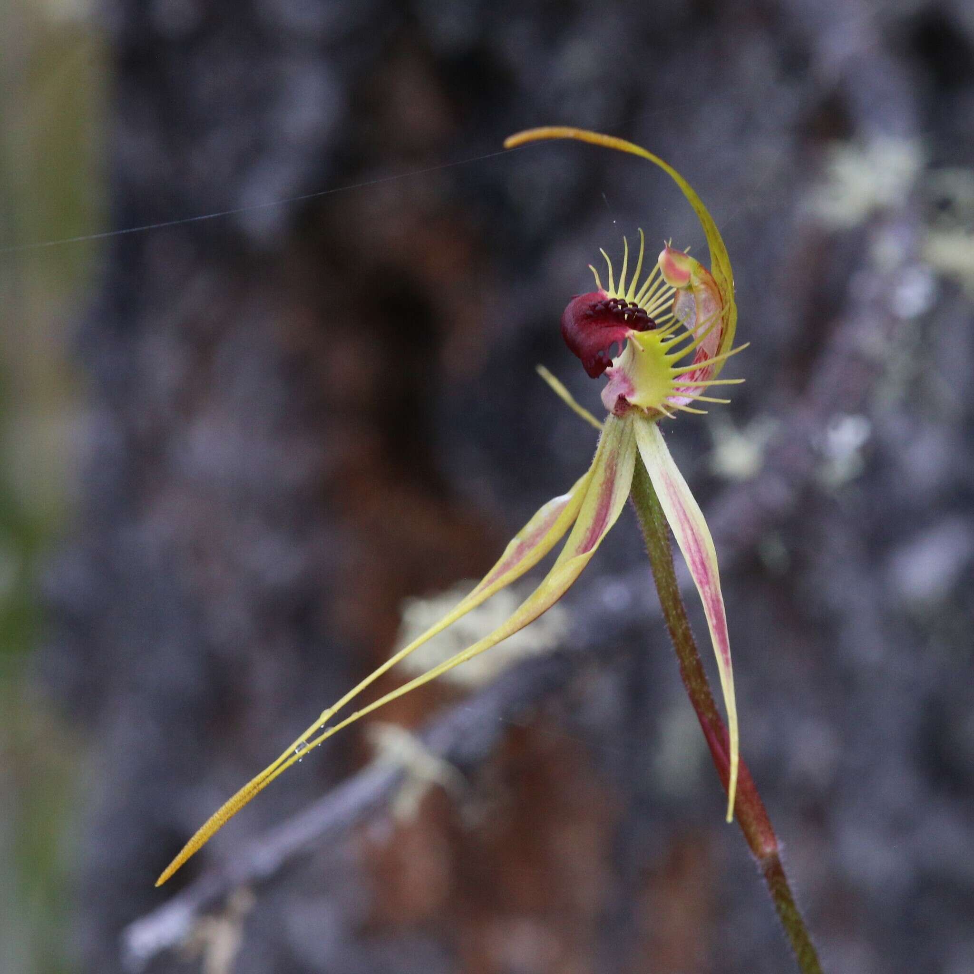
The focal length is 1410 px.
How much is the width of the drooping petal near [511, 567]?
0.4 centimetres
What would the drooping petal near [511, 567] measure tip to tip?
4.6 centimetres
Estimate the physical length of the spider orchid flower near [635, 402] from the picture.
6.3 centimetres
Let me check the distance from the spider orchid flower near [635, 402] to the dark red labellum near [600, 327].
0.7 centimetres
